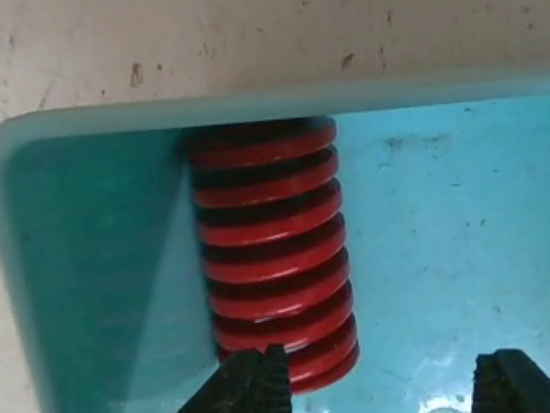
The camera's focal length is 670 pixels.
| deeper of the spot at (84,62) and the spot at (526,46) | The spot at (84,62). |
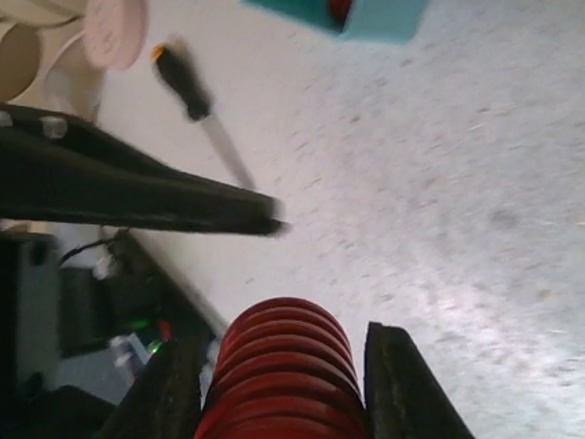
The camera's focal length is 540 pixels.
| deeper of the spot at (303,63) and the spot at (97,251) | The spot at (97,251). |
